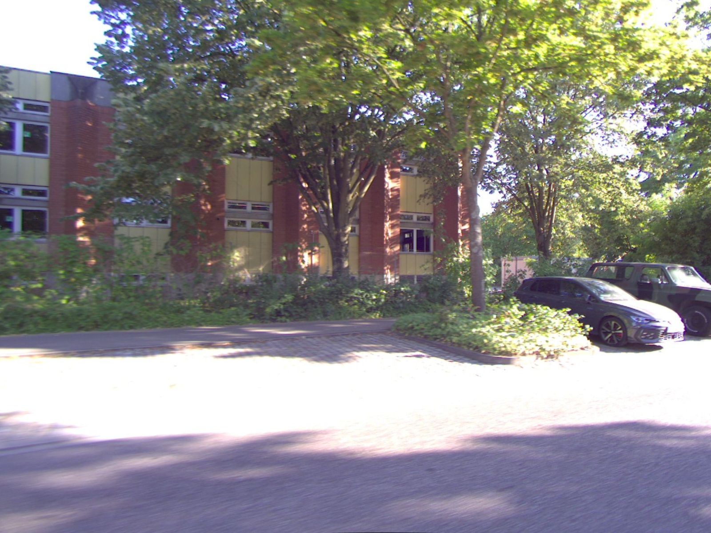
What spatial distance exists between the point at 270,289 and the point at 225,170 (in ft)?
38.4

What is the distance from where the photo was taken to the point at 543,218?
22.7m

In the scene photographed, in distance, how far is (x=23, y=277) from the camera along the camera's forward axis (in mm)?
11554

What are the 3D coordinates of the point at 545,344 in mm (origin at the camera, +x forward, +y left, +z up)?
(7869, -3524, -1391)

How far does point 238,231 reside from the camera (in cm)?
2293

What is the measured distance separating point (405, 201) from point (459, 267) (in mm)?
10822

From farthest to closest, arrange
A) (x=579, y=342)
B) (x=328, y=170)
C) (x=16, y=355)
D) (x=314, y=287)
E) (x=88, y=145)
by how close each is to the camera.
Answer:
(x=88, y=145) > (x=328, y=170) > (x=314, y=287) > (x=579, y=342) > (x=16, y=355)

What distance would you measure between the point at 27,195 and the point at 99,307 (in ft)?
42.4

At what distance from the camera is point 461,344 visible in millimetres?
8312

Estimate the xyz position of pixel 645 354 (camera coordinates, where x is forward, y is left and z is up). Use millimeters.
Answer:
(8406, -5827, -1703)

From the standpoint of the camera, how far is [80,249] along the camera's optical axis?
12.1 meters

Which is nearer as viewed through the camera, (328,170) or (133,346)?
(133,346)

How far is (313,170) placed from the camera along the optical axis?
17.4m

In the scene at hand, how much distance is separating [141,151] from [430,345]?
11.6 m

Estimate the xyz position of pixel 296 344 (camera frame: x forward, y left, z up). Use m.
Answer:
(8.79, 1.17, -1.50)

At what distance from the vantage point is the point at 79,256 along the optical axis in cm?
1208

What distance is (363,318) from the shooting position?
12.3 meters

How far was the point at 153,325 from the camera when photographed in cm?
1070

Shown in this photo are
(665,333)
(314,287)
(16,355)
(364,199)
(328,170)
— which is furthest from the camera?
(364,199)

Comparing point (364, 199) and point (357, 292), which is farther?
point (364, 199)

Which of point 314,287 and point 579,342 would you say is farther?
point 314,287

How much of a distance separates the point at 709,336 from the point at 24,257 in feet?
57.1

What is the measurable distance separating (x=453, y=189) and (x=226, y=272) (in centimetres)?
1651
